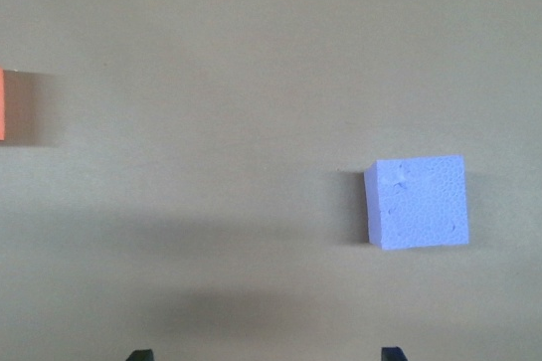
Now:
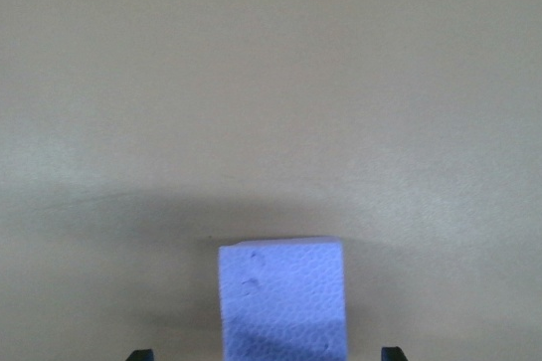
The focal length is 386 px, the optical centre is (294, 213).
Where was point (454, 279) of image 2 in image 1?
[524, 198]
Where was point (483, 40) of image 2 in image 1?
[541, 18]
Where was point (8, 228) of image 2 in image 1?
[178, 167]
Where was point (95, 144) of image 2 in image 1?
[247, 101]
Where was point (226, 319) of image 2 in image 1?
[383, 211]
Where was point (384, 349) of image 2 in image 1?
on the gripper
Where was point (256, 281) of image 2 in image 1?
[403, 184]
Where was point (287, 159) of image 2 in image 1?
[396, 110]
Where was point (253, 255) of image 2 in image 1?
[401, 165]
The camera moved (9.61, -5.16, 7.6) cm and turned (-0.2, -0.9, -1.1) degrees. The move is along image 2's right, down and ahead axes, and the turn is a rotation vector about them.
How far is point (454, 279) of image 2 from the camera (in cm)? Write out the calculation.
Match in image 1: (524, 198)
Lens distortion: small
With the camera's turn undone = (524, 198) rotated by (0.2, 0.9, 1.1) degrees = (533, 201)
Parallax in x = 533 − 454 = 79 px
Pixels from centre = 533 − 294 = 239 px
Depth = (focal length × move right − pixels from centre × move ahead) / parallax = (386 × 9.61 − 239 × 7.6) / 79 = (3709.46 − 1816.4) / 79 = 1893.06 / 79 = 24.0 cm
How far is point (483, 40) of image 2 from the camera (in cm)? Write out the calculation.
Match in image 1: (541, 18)
Lens distortion: small
With the camera's turn undone = (541, 18) rotated by (0.2, 0.9, 1.1) degrees = (554, 19)
Parallax in x = 554 − 483 = 71 px
Pixels from centre = 554 − 294 = 260 px
Depth = (focal length × move right − pixels from centre × move ahead) / parallax = (386 × 9.61 − 260 × 7.6) / 71 = (3709.46 − 1976) / 71 = 1733.46 / 71 = 24.4 cm
